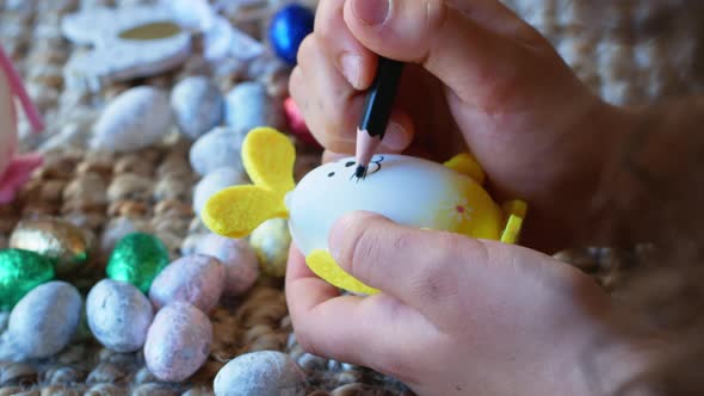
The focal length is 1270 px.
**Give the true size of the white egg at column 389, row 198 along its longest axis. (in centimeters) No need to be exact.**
Roughly 6 cm at its longest.

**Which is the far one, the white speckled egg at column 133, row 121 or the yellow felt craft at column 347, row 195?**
The white speckled egg is the more distant one.

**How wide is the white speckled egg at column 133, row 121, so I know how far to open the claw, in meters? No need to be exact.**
Around 0.02 m, I'd say.

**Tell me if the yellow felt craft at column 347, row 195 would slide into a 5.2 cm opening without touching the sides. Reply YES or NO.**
YES

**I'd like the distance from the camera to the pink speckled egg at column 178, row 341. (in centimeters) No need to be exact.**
37 cm.

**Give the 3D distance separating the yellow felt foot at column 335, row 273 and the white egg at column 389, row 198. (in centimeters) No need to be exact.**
About 3 cm, straight-line.

